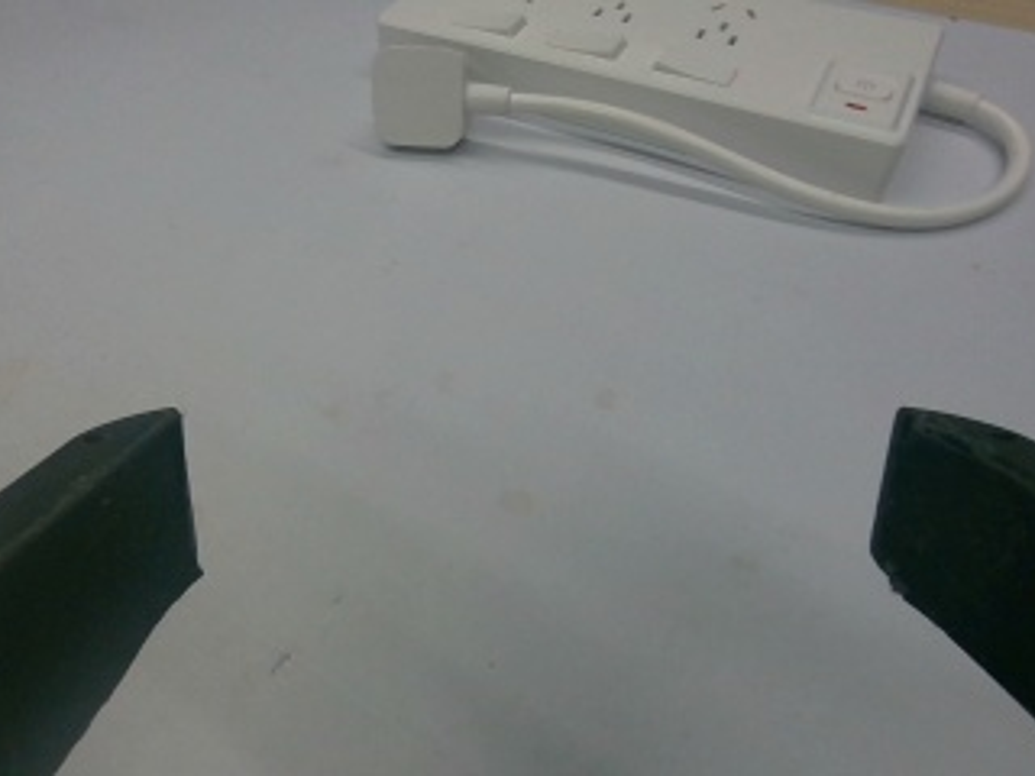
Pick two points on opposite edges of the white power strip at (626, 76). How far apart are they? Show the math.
Real span ≈ 25.1 cm
Edges: (384, 36), (1025, 143)
Span in the image = √((1025 - 384)² + (143 - 36)²) = 650 px
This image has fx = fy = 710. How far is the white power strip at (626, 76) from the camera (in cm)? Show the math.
Distance from the camera = focal length × real span / span in the image = 710 × 25.1 / 650 = 27.4 cm
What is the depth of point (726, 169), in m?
0.248
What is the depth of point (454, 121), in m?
0.268
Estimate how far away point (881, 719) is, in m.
0.149
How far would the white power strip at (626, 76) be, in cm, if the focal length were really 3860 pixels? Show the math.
Distance from the camera = focal length × real span / span in the image = 3860 × 25.1 / 650 = 149.1 cm
